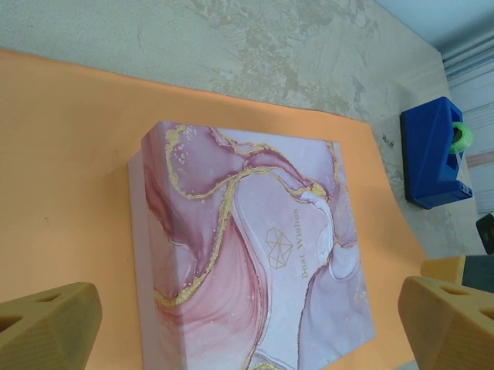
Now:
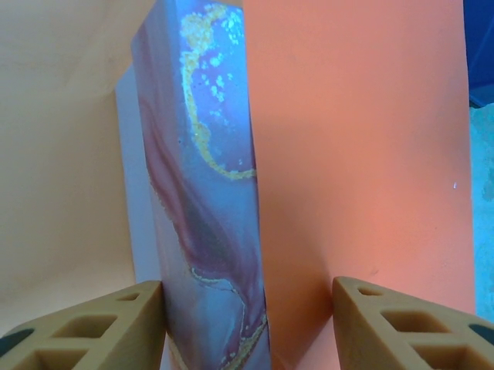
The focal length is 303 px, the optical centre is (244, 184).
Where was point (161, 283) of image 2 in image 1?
on the gripper
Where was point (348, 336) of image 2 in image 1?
on the gripper
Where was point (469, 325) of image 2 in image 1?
on the gripper
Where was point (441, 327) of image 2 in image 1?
on the gripper
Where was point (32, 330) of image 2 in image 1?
on the gripper
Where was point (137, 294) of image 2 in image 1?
on the gripper
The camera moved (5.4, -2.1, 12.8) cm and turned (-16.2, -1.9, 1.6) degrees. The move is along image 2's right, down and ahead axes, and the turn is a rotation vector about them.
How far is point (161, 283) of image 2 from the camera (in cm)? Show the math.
Same point in image 1: it moves with the camera, so can't triangulate
Estimated depth ≈ 8.8 cm
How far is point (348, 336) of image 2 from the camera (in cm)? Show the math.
Same point in image 1: it moves with the camera, so can't triangulate
Estimated depth ≈ 7.9 cm
